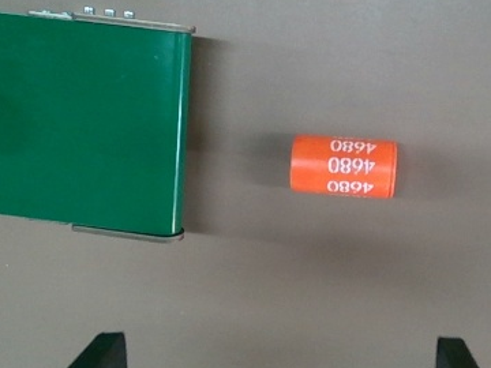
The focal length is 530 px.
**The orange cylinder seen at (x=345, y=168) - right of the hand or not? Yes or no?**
yes

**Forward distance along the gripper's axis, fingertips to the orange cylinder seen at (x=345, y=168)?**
The orange cylinder seen at (x=345, y=168): 23.0 cm.

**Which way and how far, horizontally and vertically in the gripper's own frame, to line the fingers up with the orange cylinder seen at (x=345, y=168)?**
The gripper should go 3.1 cm to the right and 2.5 cm up.

